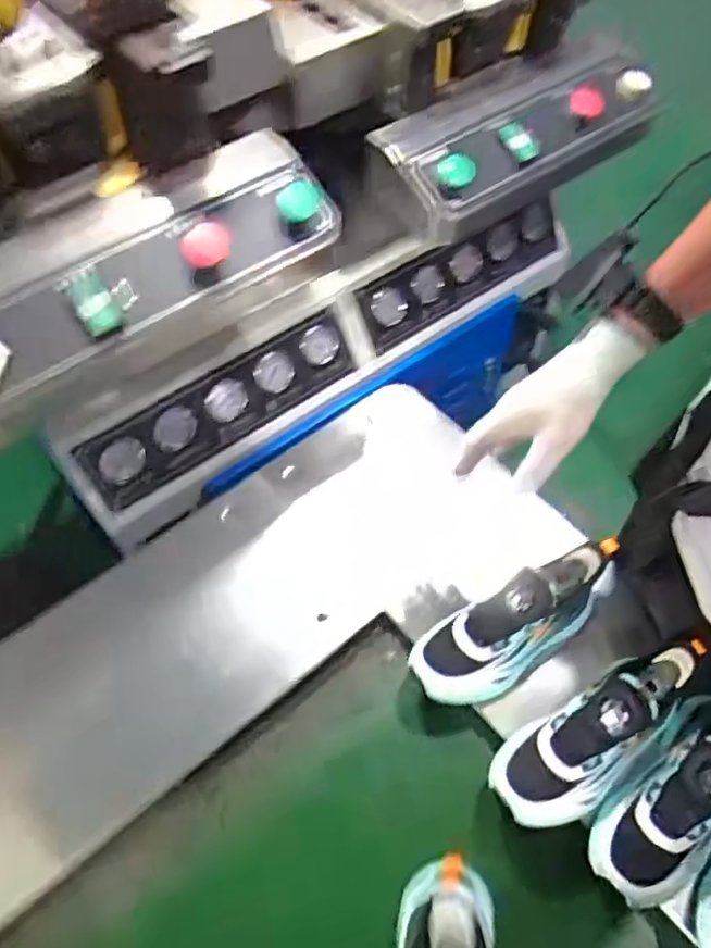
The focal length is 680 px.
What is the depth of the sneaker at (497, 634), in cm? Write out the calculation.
Opposite edges: (421, 685), (612, 564)
True size parallel to the image plane ≈ 23.2 cm
Size in pixels = √((612 - 421)² + (685 - 564)²) = 226 px
Depth = focal length × true size / size in pixels = 680 × 23.2 / 226 = 69.8 cm
